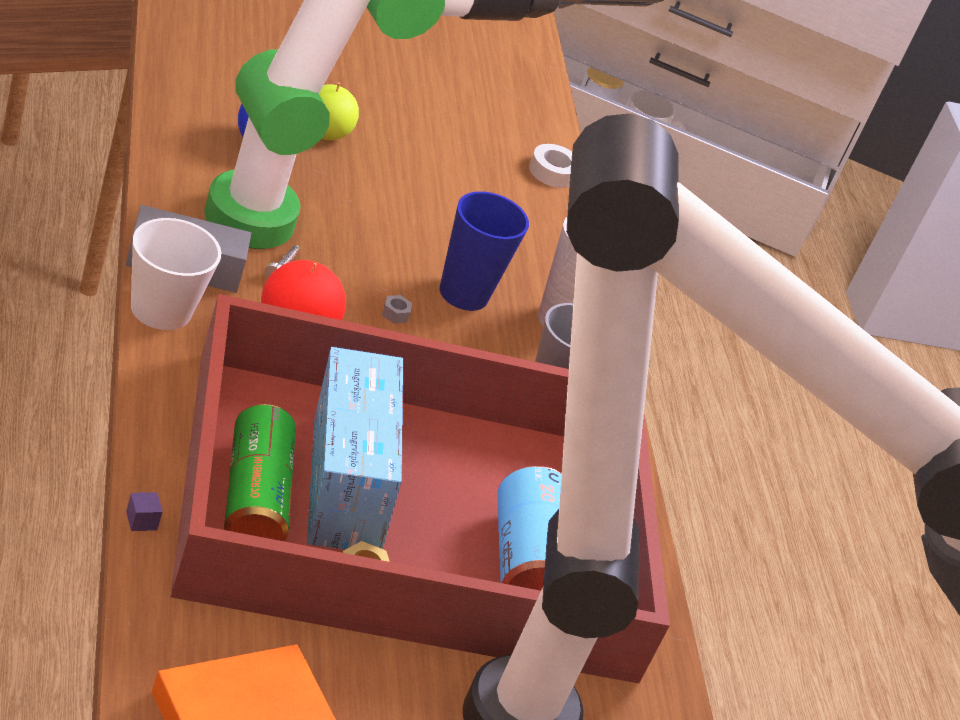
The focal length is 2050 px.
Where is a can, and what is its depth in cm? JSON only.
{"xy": [261, 473], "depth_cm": 170.3}
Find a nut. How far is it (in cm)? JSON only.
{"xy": [396, 309], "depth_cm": 198.7}
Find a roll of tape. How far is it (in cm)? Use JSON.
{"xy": [550, 171], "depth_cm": 223.9}
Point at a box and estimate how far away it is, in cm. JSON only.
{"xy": [356, 450], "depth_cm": 170.2}
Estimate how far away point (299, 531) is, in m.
1.740
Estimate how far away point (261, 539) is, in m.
1.619
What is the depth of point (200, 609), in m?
1.647
